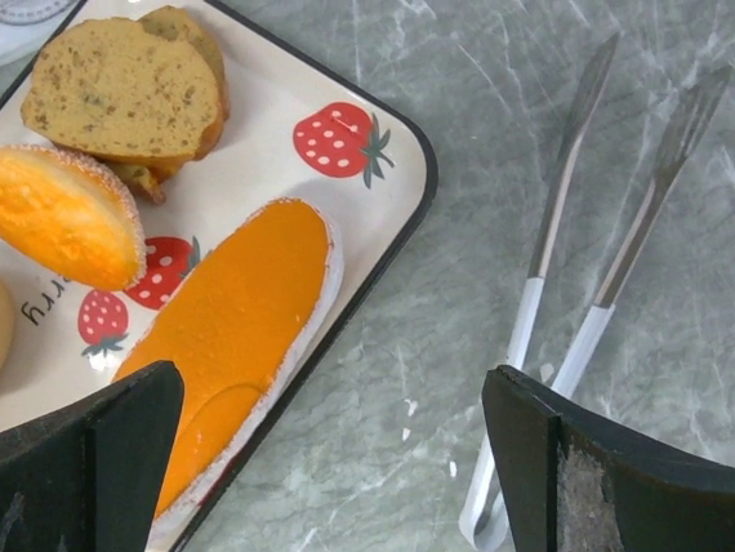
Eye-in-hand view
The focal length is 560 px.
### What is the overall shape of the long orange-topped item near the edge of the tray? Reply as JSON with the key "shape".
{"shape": "elongated oval"}

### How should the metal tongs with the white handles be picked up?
Grip them by the white handles.

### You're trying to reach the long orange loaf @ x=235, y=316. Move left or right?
left

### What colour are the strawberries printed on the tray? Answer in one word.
Red

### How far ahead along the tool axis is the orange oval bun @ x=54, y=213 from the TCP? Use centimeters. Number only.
14.1

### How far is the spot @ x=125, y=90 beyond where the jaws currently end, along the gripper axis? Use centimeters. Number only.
20.7

